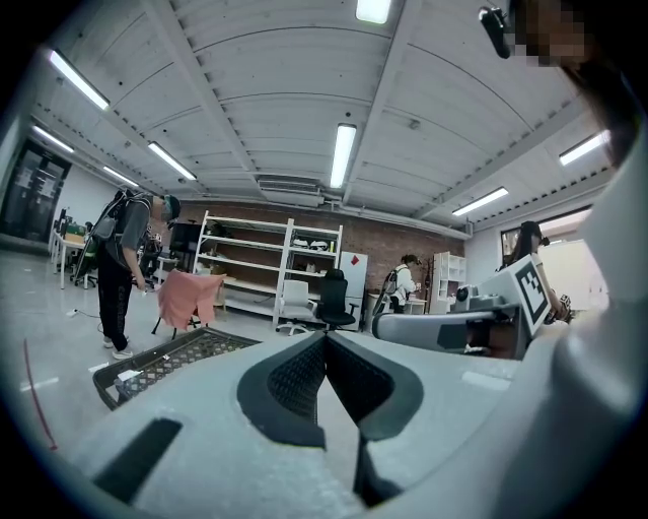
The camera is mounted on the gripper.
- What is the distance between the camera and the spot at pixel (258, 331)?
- Approx. 7.5 feet
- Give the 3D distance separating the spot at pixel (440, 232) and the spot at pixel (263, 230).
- Approx. 15.8 feet
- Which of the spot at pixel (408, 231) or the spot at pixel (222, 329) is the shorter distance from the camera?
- The spot at pixel (222, 329)
